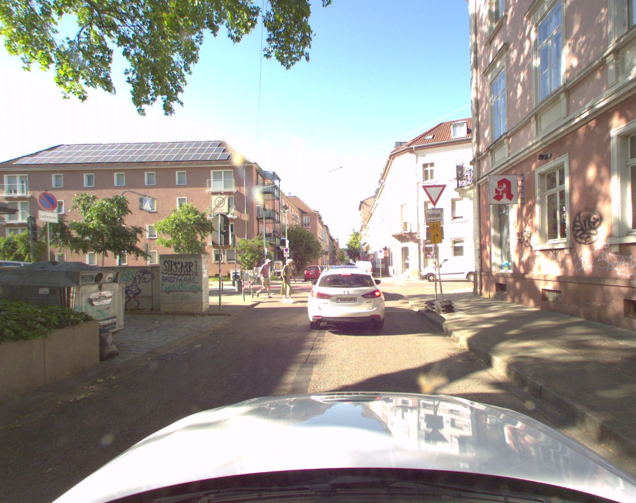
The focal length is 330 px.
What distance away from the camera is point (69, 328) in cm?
520

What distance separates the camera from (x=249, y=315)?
1083 cm

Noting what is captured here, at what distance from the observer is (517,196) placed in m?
9.17

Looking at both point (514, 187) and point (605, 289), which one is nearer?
point (605, 289)

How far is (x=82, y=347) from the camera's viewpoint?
542cm

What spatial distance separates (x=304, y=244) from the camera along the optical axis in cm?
4448

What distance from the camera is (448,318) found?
26.4ft

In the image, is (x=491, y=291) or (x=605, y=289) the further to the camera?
(x=491, y=291)

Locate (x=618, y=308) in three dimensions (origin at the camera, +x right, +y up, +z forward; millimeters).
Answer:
(5549, -1037, 5596)

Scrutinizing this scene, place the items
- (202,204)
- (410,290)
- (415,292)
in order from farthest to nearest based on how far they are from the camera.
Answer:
(202,204)
(410,290)
(415,292)

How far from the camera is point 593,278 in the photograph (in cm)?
619

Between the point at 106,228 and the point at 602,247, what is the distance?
1902 cm

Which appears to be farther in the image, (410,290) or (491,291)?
(410,290)

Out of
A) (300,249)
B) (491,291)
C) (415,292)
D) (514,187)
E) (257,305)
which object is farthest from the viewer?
(300,249)

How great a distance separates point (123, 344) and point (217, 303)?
19.6 ft

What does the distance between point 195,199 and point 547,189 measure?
3451 centimetres

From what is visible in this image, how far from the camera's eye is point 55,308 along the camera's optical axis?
526 centimetres

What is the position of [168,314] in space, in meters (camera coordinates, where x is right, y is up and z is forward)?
(-4.65, -1.97, 10.91)

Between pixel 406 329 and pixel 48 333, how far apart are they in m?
6.42

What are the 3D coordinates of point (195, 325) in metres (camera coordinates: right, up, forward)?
(-3.21, -1.96, 9.13)

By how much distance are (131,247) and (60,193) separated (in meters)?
27.9

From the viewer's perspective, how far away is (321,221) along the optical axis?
80.0 meters

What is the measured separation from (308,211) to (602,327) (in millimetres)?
67973
